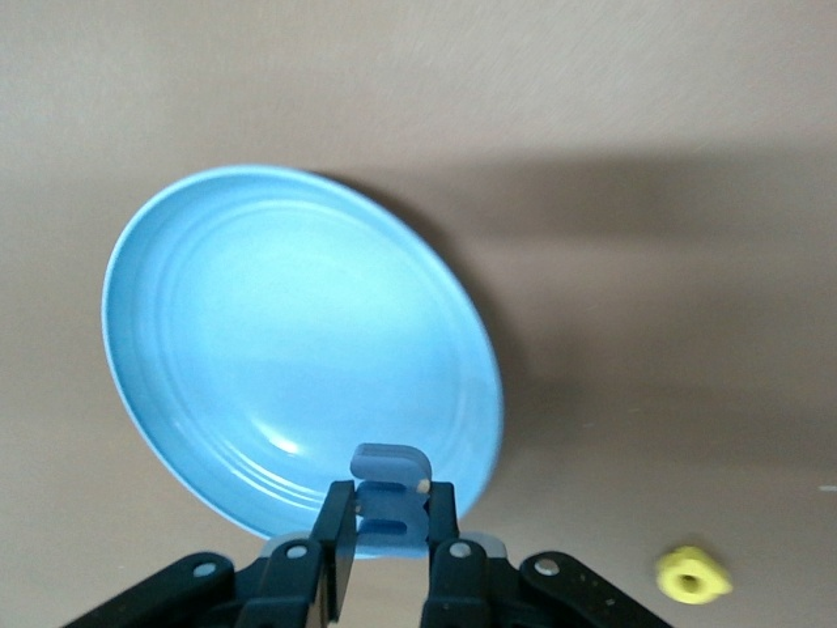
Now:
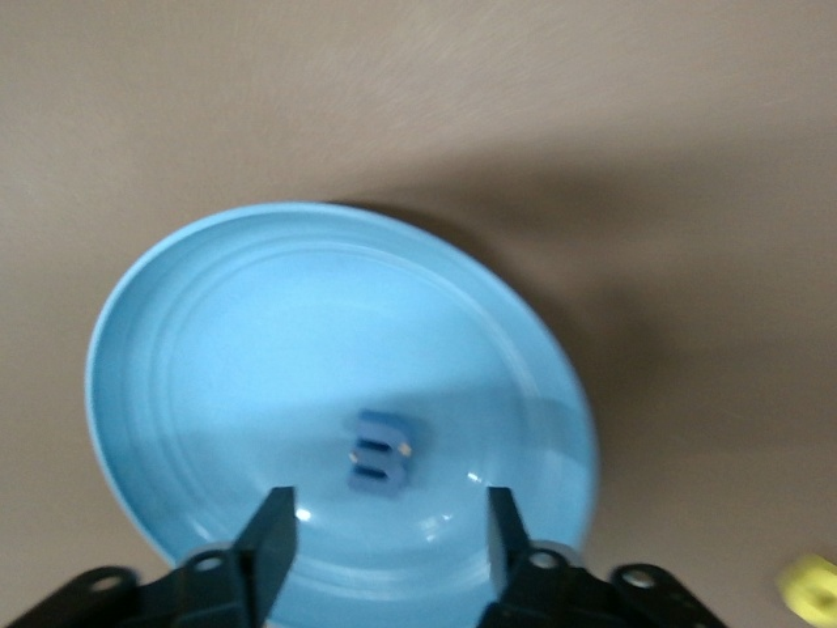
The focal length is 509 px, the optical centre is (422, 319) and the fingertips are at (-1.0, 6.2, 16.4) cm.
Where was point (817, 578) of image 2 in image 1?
[691, 565]
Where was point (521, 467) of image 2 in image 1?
[445, 435]
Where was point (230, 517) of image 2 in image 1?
[210, 427]
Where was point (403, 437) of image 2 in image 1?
[356, 381]
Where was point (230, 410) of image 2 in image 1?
[220, 334]
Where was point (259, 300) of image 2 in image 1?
[254, 244]
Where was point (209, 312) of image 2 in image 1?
[212, 248]
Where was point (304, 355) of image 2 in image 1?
[284, 297]
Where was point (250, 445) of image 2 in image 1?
[233, 368]
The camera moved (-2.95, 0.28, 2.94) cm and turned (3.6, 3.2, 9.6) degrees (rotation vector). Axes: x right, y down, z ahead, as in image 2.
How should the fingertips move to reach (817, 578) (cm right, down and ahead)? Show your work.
Match in image 1: (691, 565)
Lens distortion: small
With the camera's turn undone = (691, 565) rotated by (-3.6, -3.2, -9.6) degrees = (702, 551)
Disparity in x = 702 − 817 = -115 px
Pixels from centre = 702 − 422 = 280 px
Depth = (focal length × move right − pixels from centre × move ahead) / disparity = (509 × (-2.95) − 280 × 2.94) / (-115) = (-1501.55 − 823.2) / (-115) = -2324.75 / (-115) = 20.2 cm
Right of the camera ≈ 15.8 cm
Down from the camera ≈ 10.4 cm
From the fingertips = (right, down, depth) − fingertips = (15.8, 10.4, 20.2) − (-1.0, 6.2, 16.4) = (16.8, 4.2, 3.8) cm
Would closing now pinch that exact spot? no
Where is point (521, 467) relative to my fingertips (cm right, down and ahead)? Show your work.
Match in image 1: (445, 435)
Lens distortion: small
With the camera's turn undone = (445, 435) rotated by (-3.6, -3.2, -9.6) degrees = (439, 466)
Disparity in x = 439 − 521 = -82 px
Pixels from centre = 439 − 422 = 17 px
Depth = (focal length × move right − pixels from centre × move ahead) / disparity = (509 × (-2.95) − 17 × 2.94) / (-82) = (-1501.55 − 49.98) / (-82) = -1551.53 / (-82) = 18.9 cm
Right of the camera = (x − centre x) × depth / focal length = (521 − 422) × 18.9 / 509 = 3.7 cm
Down from the camera = (y − centre y) × depth / focal length = (467 − 319) × 18.9 / 509 = 5.5 cm
From the fingertips = (right, down, depth) − fingertips = (3.7, 5.5, 18.9) − (-1.0, 6.2, 16.4) = (4.7, -0.7, 2.5) cm
Would closing now pinch that exact spot? no
